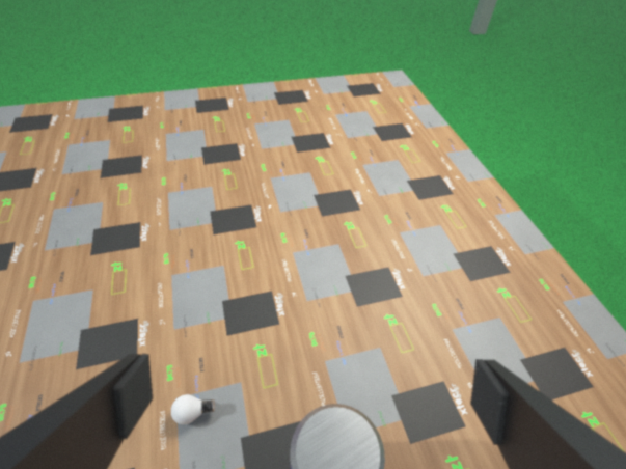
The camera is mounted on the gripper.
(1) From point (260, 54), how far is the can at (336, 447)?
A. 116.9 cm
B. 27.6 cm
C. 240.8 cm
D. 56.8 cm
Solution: C. 240.8 cm
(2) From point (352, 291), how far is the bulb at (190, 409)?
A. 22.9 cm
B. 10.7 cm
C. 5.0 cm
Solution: A. 22.9 cm
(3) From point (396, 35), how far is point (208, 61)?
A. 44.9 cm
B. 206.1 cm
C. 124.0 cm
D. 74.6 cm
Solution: C. 124.0 cm
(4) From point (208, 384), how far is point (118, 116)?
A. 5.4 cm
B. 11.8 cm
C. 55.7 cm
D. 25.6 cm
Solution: C. 55.7 cm
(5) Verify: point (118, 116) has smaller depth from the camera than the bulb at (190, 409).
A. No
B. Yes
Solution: A. No
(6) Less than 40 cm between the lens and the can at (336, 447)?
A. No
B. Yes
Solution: B. Yes
